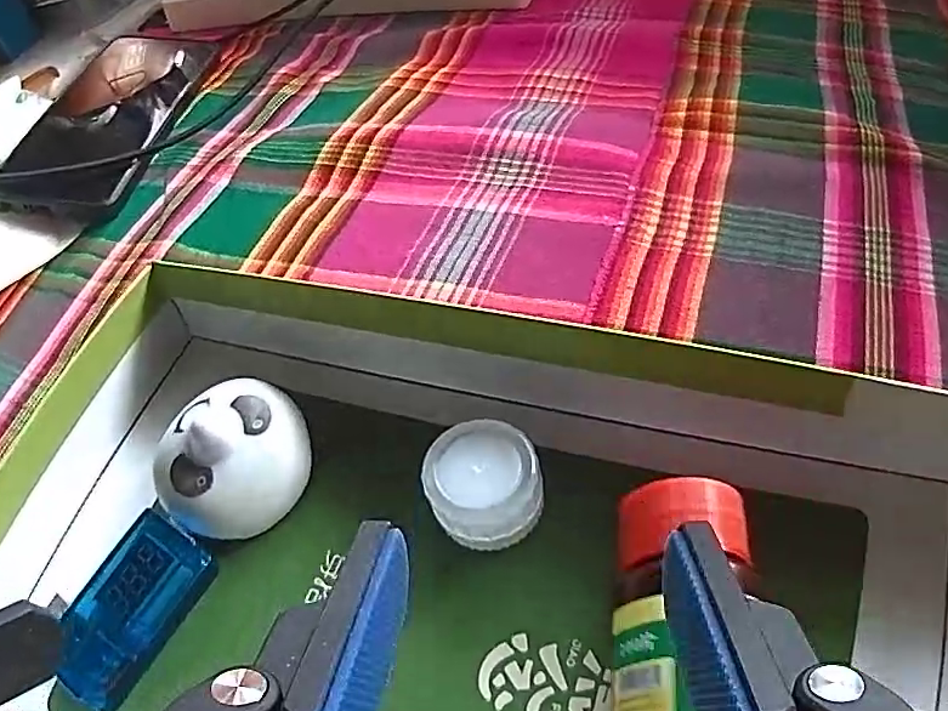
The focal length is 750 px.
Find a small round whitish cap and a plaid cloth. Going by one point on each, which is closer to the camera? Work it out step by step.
Small round whitish cap: at (482, 470), depth ≈ 17.0 cm
Plaid cloth: at (711, 146), depth ≈ 27.4 cm
Depths: 17.0 < 27.4
Closer to the camera: small round whitish cap
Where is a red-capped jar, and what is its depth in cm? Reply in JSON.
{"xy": [651, 694], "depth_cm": 12.3}
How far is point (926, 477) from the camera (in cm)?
16.3
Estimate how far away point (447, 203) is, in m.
0.265
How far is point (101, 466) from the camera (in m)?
0.200
